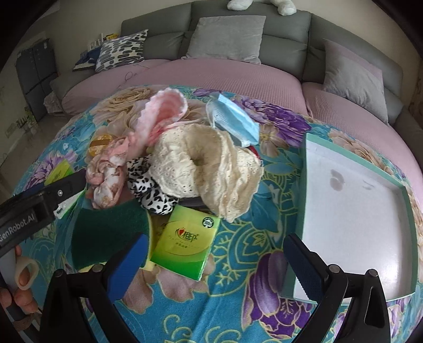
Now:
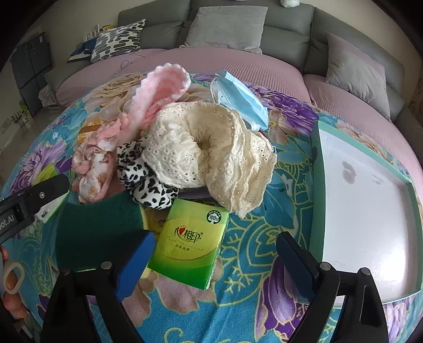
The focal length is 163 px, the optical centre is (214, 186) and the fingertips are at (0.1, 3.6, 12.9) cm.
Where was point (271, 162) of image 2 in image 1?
[258, 174]
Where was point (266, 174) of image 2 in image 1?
[253, 184]
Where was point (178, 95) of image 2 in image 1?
[177, 118]
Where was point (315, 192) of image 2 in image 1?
[300, 200]
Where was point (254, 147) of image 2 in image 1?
[242, 163]
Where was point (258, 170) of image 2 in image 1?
[247, 181]
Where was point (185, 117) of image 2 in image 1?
[183, 137]
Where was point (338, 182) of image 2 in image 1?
[325, 189]
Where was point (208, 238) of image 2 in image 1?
[202, 239]
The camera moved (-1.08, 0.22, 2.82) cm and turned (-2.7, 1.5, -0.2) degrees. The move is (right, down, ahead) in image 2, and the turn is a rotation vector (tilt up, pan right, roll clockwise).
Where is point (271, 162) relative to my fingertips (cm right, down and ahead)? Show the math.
Same point in image 1: (258, 174)
Lens distortion: too large to triangulate
Depth ≈ 15.5 cm
Right of the camera ≈ 5.7 cm
Down from the camera ≈ -2.4 cm
Offset = (right, down, depth) − fingertips = (5.7, -2.4, 15.5) − (0.1, 3.6, 12.9) = (5.6, -6.0, 2.6) cm
Between the fingers? no
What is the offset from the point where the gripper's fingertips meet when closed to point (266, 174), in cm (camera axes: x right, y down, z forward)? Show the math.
Same point in image 1: (253, 184)
Lens distortion: small
With the camera's turn undone = (253, 184) rotated by (2.7, -1.5, 0.2) degrees = (249, 176)
Disparity in x = 249 − 266 = -17 px
Pixels from centre = 249 − 214 = 35 px
Depth = (focal length × move right − pixels from centre × move ahead) / disparity = (163 × (-1.08) − 35 × 2.82) / (-17) = (-176.04 − 98.7) / (-17) = -274.74 / (-17) = 16.2 cm
Right of the camera ≈ 5.4 cm
Down from the camera ≈ -1.3 cm
Offset = (right, down, depth) − fingertips = (5.4, -1.3, 16.2) − (0.1, 3.6, 12.9) = (5.3, -4.9, 3.3) cm
Between the fingers? no
